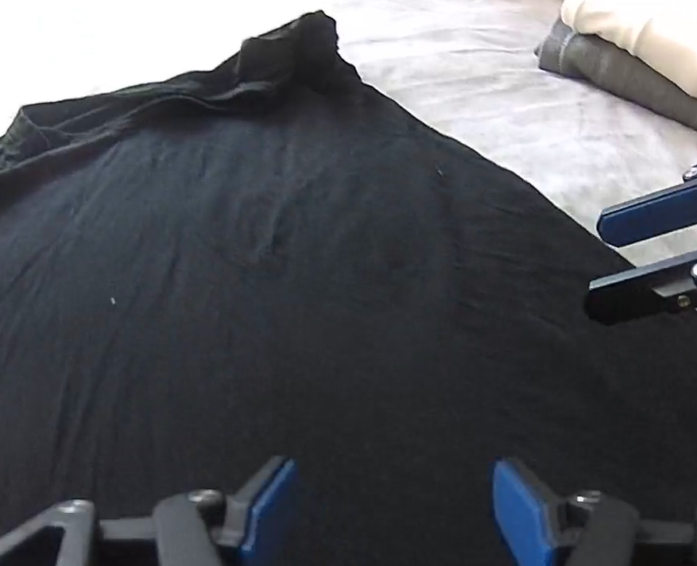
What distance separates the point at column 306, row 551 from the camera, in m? Somewhere near 0.186 m.
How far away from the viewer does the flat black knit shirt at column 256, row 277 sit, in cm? I'd estimate 29.0 cm.
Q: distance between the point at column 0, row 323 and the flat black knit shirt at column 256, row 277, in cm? The distance is about 13.4 cm.
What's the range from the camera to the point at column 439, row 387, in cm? Its depth is about 24.1 cm.
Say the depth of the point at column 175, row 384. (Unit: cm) About 23.9 cm.
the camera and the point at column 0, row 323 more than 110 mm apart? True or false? True.
